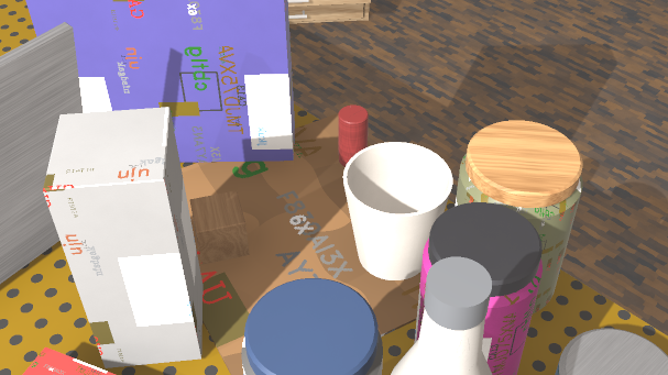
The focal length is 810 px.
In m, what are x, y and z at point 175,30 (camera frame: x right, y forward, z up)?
(-0.132, 0.672, 0.131)

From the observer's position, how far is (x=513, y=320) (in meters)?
0.513

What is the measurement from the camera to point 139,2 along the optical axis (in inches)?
25.72

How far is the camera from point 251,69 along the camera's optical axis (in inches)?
27.56

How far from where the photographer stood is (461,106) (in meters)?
2.326

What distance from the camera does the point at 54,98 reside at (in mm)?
590

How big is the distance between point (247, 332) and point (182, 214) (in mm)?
136

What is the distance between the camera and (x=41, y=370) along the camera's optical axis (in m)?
0.577

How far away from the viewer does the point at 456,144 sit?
2204 mm

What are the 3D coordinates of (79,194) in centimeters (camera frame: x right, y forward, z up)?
(-15.2, 48.6, -0.4)

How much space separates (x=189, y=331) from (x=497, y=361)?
0.219m

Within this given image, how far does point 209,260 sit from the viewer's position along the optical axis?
679mm

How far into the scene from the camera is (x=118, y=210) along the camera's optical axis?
0.499 meters

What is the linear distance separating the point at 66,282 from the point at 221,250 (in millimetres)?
130

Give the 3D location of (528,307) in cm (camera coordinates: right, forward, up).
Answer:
(12.4, 51.7, -7.7)
